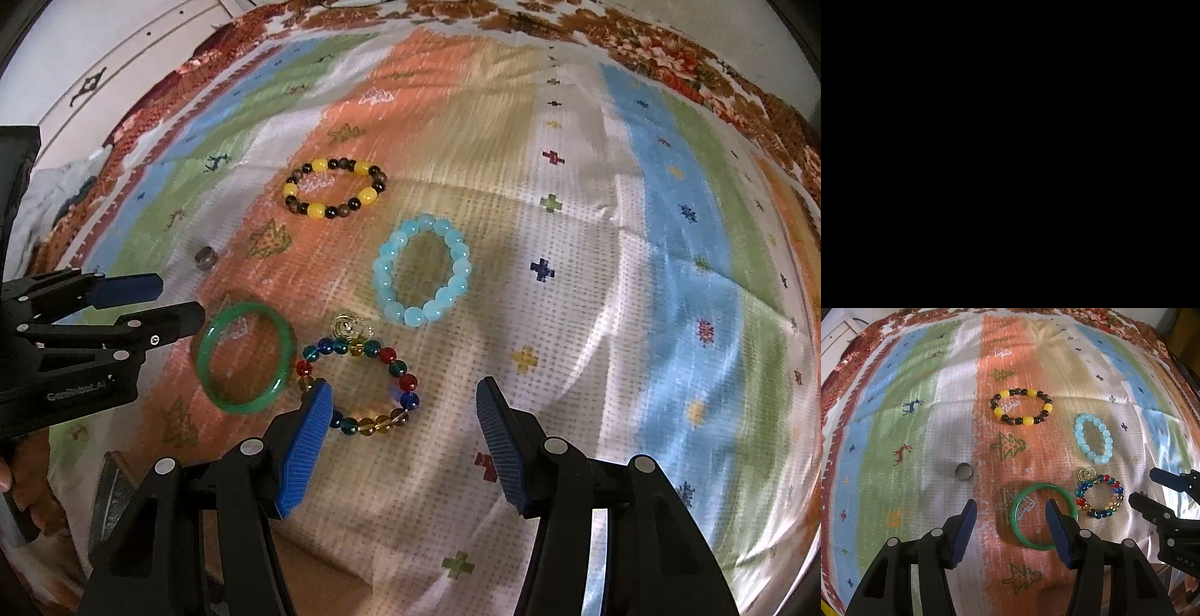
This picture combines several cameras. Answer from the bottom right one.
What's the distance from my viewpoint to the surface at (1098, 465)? 18.2 cm
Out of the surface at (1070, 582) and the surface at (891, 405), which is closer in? the surface at (1070, 582)
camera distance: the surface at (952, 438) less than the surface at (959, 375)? yes
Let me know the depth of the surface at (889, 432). 18.2 cm
